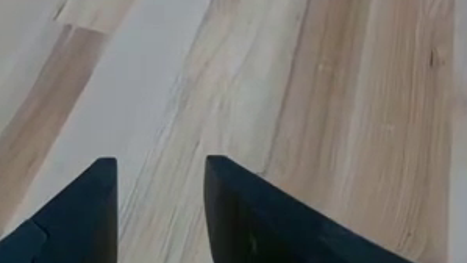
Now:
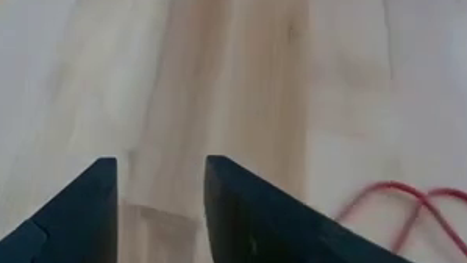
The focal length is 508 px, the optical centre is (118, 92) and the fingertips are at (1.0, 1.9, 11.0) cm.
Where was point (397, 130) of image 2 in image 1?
out of view
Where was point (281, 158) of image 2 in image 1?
[420, 198]
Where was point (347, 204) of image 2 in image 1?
out of view
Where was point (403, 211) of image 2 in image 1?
out of view
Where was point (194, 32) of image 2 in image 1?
[324, 55]
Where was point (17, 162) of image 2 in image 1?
[141, 180]
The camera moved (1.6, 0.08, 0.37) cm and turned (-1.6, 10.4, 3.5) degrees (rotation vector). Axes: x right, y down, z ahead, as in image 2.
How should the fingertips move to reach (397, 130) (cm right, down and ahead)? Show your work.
Same point in image 1: out of view, so can't triangulate
Depth ≈ 24.4 cm
Right of the camera = (x - centre x) · depth / focal length = (397 - 118) · 24.4 / 508 = 13.4 cm
Down from the camera = (y - centre y) · depth / focal length = (130 - 92) · 24.4 / 508 = 1.8 cm
From the fingertips = (right, down, depth) - fingertips = (13.4, 1.8, 24.4) - (1.0, 1.9, 11.0) = (12.4, -0.1, 13.4) cm
Between the fingers? no
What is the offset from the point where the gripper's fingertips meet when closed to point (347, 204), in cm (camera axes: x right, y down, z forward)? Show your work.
Same point in image 1: out of view, so can't triangulate
Depth ≈ 22.1 cm
Right of the camera = (x - centre x) · depth / focal length = (347 - 118) · 22.1 / 508 = 10.0 cm
Down from the camera = (y - centre y) · depth / focal length = (204 - 92) · 22.1 / 508 = 4.9 cm
From the fingertips = (right, down, depth) - fingertips = (10.0, 4.9, 22.1) - (1.0, 1.9, 11.0) = (9.0, 3.0, 11.1) cm
Between the fingers? no
